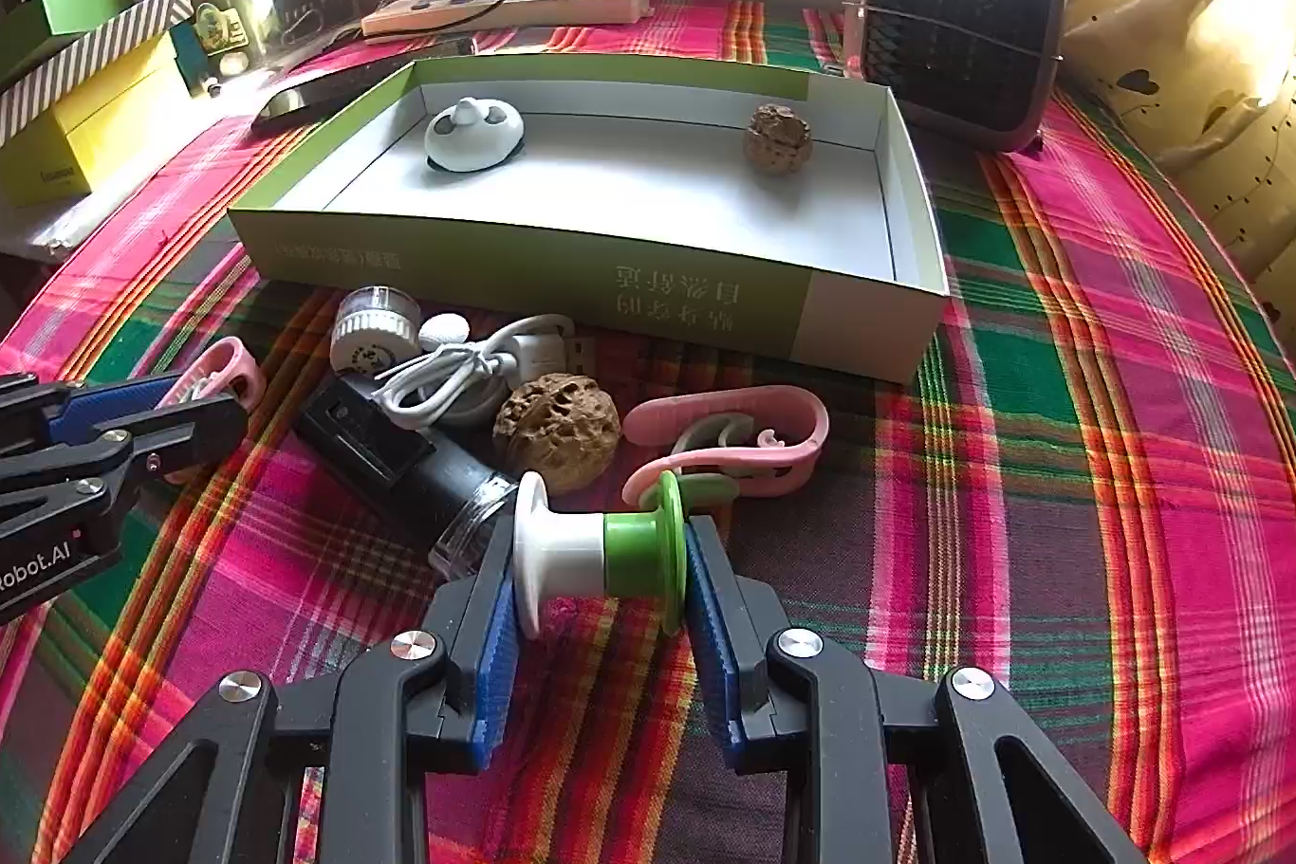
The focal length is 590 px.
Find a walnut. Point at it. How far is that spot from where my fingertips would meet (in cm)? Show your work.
Where the fingertips would meet: at (603, 548), depth: about 12.9 cm
Walnut: at (557, 424), depth: about 12.7 cm
Ahead = object depth - fingertip depth = 12.7 - 12.9 = -0.2 cm
Right of the fingertips: about -1.0 cm
Down from the fingertips: about -2.8 cm
Straight-line distance = sqrt(ahead^2 + right^2 + down^2) = sqrt((-0.2)^2 + (-1.0)^2 + (-2.8)^2) = 3.0 cm
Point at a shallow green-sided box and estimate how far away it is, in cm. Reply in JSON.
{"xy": [631, 214], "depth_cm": 21.0}
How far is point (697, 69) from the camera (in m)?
0.230
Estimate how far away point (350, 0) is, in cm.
53.7
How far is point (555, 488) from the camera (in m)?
0.129
